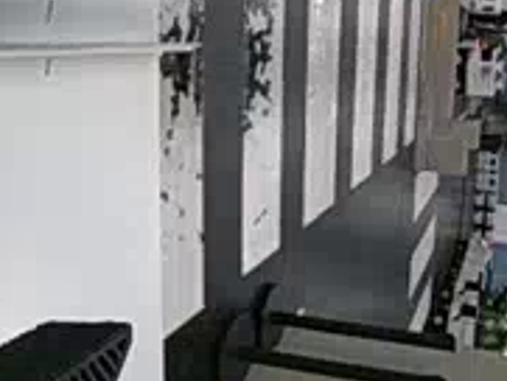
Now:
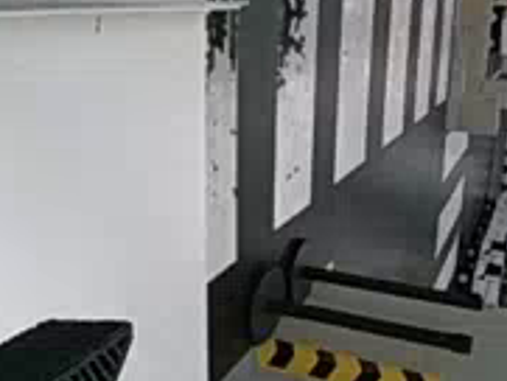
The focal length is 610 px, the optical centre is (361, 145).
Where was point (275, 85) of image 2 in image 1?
[242, 129]
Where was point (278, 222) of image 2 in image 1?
[247, 267]
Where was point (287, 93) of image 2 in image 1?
[253, 137]
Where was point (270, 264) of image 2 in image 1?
[238, 311]
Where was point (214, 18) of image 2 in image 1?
[177, 62]
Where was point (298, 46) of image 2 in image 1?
[264, 90]
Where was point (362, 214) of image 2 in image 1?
[333, 257]
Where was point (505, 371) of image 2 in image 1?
out of view
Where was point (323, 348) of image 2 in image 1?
out of view
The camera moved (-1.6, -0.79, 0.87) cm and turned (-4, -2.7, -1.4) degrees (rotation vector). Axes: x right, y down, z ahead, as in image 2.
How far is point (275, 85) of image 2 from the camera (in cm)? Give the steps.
Same point in image 1: (242, 129)
Lens distortion: small
Without the rotation = (242, 129) rotated by (4, 2.7, 1.4) degrees = (272, 84)
Shift in x = 272 - 275 = -3 px, too small to triangulate
Depth ≈ 245.6 cm
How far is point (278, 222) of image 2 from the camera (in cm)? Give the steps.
Same point in image 1: (247, 267)
Lens distortion: small
Without the rotation = (247, 267) rotated by (4, 2.7, 1.4) degrees = (275, 220)
Shift in x = 275 - 278 = -3 px, too small to triangulate
Depth ≈ 267.5 cm
